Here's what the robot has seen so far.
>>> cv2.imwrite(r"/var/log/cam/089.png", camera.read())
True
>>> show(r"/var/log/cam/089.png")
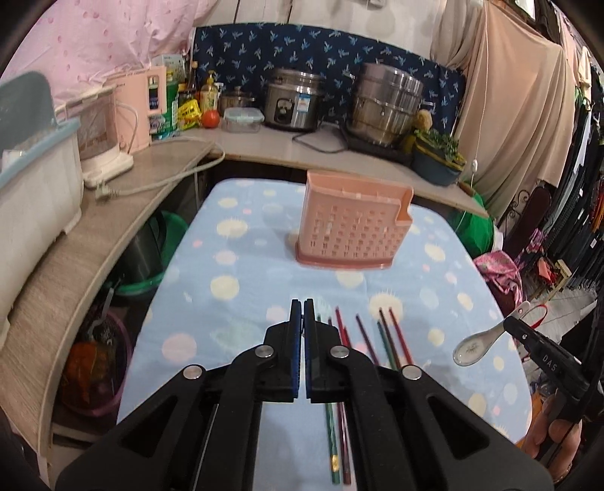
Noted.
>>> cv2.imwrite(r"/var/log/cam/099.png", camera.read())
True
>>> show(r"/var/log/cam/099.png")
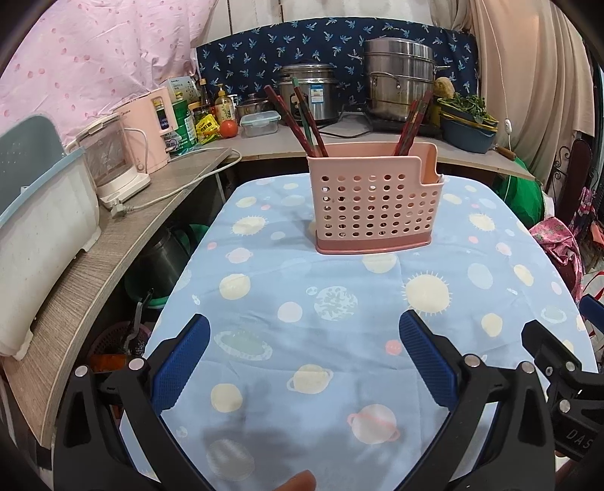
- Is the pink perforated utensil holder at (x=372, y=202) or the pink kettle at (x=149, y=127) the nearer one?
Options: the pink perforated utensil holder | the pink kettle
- the pink perforated utensil holder
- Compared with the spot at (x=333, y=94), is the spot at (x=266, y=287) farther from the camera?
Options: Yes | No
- No
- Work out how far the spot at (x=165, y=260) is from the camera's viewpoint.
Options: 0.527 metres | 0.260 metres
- 0.527 metres
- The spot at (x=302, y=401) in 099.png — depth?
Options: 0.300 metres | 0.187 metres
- 0.187 metres
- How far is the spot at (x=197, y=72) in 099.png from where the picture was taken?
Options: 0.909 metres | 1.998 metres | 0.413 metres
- 0.909 metres
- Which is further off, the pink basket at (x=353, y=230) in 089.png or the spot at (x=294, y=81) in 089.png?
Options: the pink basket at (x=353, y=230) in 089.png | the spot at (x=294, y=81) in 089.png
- the spot at (x=294, y=81) in 089.png
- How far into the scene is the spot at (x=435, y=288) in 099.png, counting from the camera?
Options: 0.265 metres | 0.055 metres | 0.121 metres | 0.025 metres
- 0.265 metres
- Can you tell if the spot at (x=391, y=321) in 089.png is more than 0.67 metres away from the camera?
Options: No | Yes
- No
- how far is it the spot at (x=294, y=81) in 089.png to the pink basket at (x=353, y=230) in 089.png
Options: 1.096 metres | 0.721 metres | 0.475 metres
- 0.721 metres
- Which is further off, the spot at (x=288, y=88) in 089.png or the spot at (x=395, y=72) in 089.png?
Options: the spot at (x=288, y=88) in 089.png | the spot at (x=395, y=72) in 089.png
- the spot at (x=288, y=88) in 089.png
